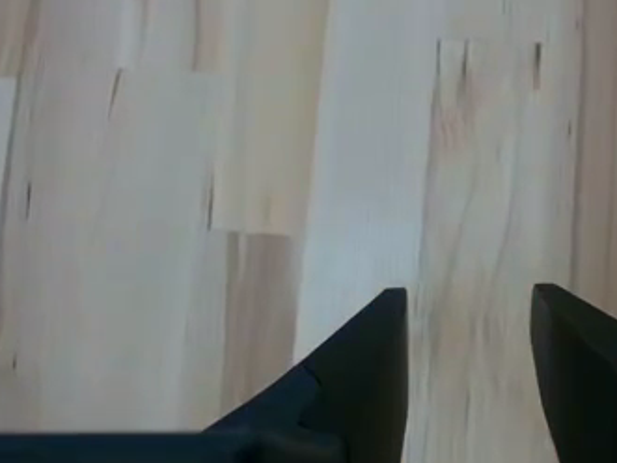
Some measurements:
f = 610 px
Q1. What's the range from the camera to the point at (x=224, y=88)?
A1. 0.244 meters.

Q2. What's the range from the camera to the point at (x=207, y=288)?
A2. 0.241 meters.

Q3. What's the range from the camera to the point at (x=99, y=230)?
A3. 0.256 meters.

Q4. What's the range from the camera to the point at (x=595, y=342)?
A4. 0.075 meters.

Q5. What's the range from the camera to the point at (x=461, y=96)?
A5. 0.216 meters.

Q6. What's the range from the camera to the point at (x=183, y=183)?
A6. 0.247 meters.

